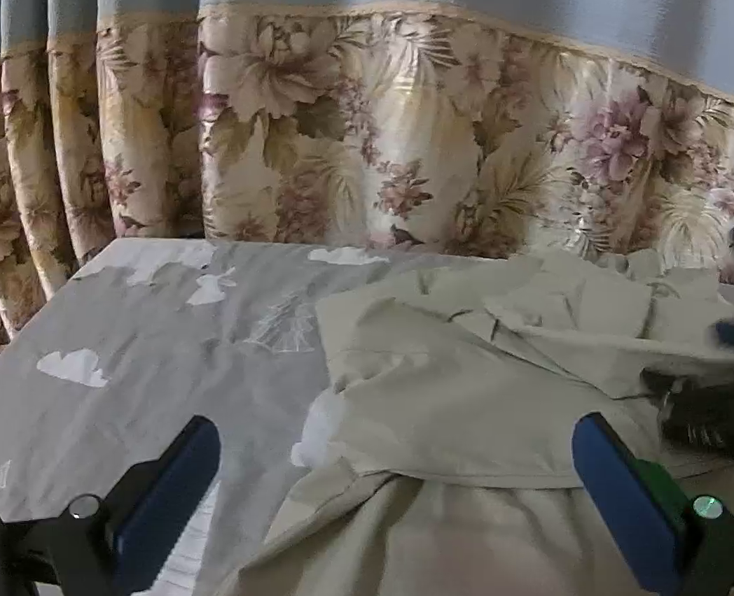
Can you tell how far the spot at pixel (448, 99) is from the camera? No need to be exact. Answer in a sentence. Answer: Looking through the camera, the spot at pixel (448, 99) is about 370 mm away.
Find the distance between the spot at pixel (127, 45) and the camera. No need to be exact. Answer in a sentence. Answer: Along the camera's viewing axis, the spot at pixel (127, 45) is 339 mm out.
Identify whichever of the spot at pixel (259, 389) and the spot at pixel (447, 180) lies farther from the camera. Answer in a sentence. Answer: As for the spot at pixel (259, 389) and the spot at pixel (447, 180), the farther away is the spot at pixel (447, 180).
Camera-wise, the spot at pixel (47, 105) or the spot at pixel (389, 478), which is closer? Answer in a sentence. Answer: Of the spot at pixel (47, 105) and the spot at pixel (389, 478), the shallower in depth is the spot at pixel (389, 478).
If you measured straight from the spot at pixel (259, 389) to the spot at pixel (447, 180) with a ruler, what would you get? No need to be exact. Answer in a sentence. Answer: The spot at pixel (259, 389) and the spot at pixel (447, 180) are 279 mm apart.
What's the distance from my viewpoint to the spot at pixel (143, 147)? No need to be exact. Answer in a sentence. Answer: The range from the camera to the spot at pixel (143, 147) is 419 mm.
